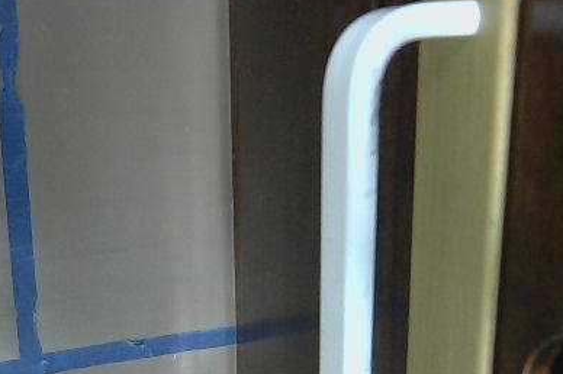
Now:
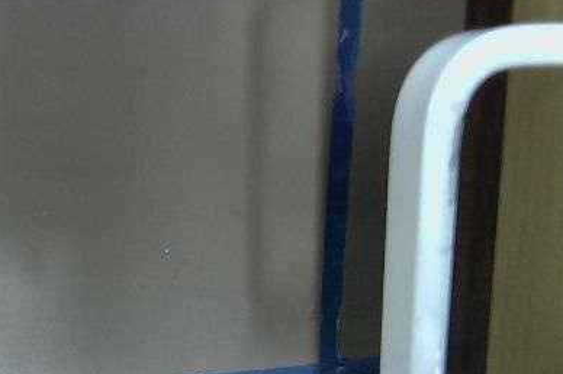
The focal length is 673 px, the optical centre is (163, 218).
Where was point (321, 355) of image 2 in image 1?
[21, 351]
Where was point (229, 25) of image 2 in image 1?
out of view
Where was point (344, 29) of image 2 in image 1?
out of view
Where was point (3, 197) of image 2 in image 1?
out of view
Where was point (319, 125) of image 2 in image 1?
out of view
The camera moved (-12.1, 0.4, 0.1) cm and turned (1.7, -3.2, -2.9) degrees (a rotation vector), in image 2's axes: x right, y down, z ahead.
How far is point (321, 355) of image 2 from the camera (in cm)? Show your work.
In image 1: (21, 351)
Lens distortion: small
With the camera's turn undone = (21, 351) rotated by (-1.7, 3.2, 2.9) degrees = (52, 364)
Parallax in x = 52 - 321 = -269 px
Pixels from centre = 52 - 163 = -111 px
Depth = (focal length · move right - pixels from centre · move ahead) / parallax = (673 · (-12.1) - (-111) · 0.1) / (-269) = (-8143.3 - (-11.1)) / (-269) = -8132.2 / (-269) = 30.2 cm
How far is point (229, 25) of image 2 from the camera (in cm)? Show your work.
In image 1: out of view, so can't triangulate
Depth ≈ 26.5 cm
